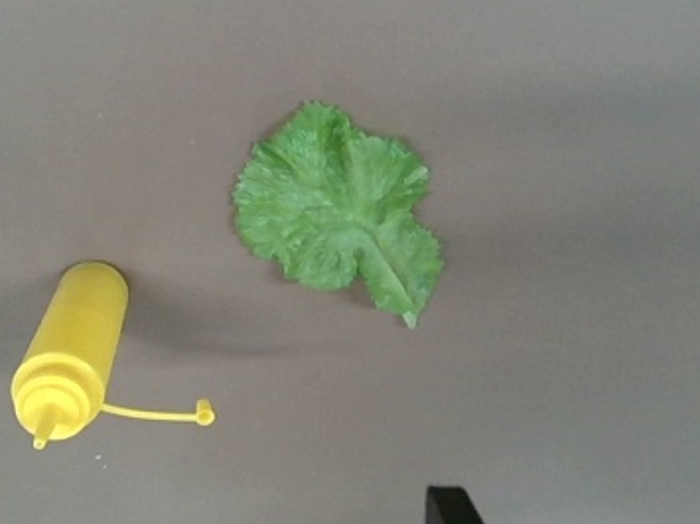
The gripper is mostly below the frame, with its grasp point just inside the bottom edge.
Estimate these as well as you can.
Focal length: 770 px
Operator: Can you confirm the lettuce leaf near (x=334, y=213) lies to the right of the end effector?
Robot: Yep.
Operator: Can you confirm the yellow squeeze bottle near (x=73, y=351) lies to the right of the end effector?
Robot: Nope.
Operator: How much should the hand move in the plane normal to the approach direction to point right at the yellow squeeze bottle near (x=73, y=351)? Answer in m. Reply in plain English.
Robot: The alignment correction needed for the yellow squeeze bottle near (x=73, y=351) in the gripper's frame is 0.084 m left and 0.033 m down.
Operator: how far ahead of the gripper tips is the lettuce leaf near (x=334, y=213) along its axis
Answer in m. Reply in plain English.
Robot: The axial distance from the jaws to the lettuce leaf near (x=334, y=213) is 0.338 m.
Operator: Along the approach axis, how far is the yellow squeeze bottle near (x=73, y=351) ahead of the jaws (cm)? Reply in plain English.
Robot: The along-axis distance from the fingertips to the yellow squeeze bottle near (x=73, y=351) works out to 23.2 cm.
